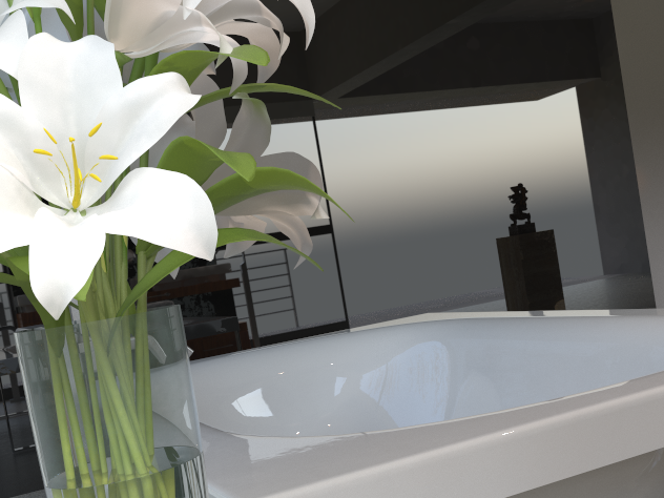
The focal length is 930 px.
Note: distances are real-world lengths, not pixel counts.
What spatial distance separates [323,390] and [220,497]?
6.01 ft

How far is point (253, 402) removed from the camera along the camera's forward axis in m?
2.85

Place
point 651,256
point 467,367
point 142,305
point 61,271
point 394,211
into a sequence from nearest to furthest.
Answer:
point 61,271 → point 142,305 → point 467,367 → point 394,211 → point 651,256

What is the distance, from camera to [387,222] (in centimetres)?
461

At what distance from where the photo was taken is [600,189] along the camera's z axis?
5.15 m

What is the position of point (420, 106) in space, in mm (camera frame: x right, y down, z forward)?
(451, -719, 4737)

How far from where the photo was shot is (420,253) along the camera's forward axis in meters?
4.68

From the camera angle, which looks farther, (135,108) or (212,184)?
(212,184)

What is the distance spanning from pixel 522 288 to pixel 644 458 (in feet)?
11.2

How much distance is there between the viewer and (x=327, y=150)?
178 inches

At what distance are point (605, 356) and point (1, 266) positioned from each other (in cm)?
267

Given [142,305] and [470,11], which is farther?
[470,11]

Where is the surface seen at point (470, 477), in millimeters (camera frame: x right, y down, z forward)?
(173, 286, 1144)

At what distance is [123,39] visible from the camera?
73cm

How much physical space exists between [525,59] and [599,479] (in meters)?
3.84

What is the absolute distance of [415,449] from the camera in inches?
45.6

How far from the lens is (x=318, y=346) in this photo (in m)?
3.00

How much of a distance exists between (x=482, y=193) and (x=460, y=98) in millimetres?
506

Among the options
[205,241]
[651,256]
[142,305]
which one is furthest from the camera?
[651,256]

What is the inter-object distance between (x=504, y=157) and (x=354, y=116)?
880mm

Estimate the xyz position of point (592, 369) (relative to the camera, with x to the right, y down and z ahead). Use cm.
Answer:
(63, 29, 220)

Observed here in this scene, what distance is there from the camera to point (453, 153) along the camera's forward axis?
4.79 metres

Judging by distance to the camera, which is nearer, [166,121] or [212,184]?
[166,121]
